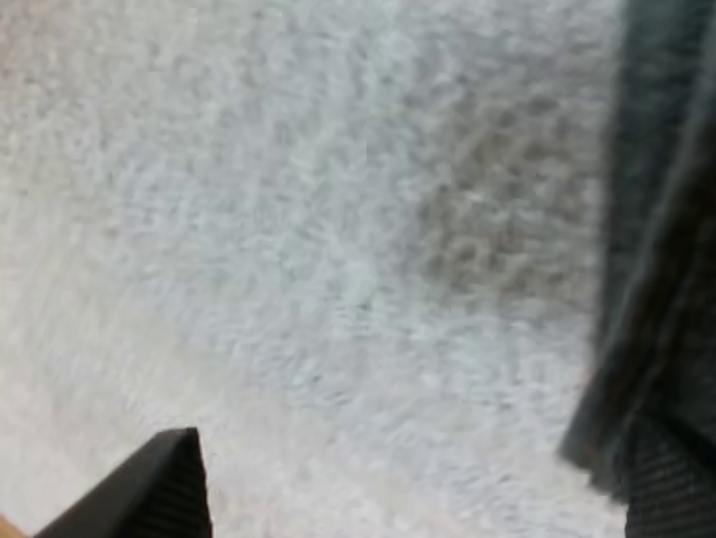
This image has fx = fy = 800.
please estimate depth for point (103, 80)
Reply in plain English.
The camera is 8.5 inches from point (103, 80).
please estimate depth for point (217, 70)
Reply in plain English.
The camera is 7.5 inches from point (217, 70).
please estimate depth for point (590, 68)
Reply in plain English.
The camera is 5.4 inches from point (590, 68).
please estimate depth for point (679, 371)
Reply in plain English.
The camera is 5.9 inches from point (679, 371).
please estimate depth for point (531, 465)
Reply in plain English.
The camera is 7.1 inches from point (531, 465).
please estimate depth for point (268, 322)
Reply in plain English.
The camera is 8.4 inches from point (268, 322).
